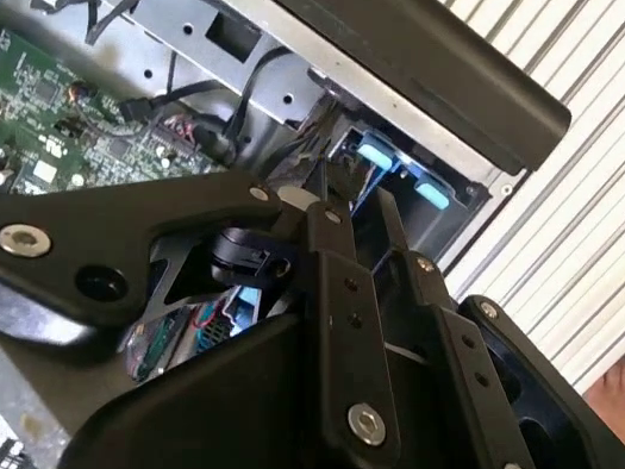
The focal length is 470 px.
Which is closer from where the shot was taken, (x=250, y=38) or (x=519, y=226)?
(x=250, y=38)

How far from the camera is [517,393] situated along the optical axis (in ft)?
0.330

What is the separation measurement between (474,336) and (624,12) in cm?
35.1

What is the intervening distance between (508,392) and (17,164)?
0.358 metres

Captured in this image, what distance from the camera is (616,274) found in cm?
40.0

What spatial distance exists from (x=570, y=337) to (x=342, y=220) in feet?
1.301

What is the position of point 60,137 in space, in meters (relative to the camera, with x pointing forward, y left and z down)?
(0.335, 0.177, -0.068)

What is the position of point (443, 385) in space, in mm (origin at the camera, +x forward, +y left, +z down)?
(83, -23, 27)

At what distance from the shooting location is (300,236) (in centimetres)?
11.0

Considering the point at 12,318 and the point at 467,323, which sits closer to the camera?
the point at 12,318

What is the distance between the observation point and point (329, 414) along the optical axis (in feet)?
0.207

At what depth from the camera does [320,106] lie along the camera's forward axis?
254mm

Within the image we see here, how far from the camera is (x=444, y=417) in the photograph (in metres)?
0.079

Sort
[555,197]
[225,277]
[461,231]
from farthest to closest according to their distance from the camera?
[555,197]
[461,231]
[225,277]

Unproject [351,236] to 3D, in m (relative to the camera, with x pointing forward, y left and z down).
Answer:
(0.114, -0.010, 0.000)

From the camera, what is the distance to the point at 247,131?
0.346 metres

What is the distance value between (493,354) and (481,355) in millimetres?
20

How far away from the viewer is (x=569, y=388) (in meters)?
0.098

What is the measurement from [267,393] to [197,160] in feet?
0.957

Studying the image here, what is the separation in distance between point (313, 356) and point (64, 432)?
0.034 metres

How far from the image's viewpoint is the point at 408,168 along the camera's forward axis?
0.226 metres

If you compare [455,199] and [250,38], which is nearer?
[455,199]

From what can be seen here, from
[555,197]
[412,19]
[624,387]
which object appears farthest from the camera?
[624,387]
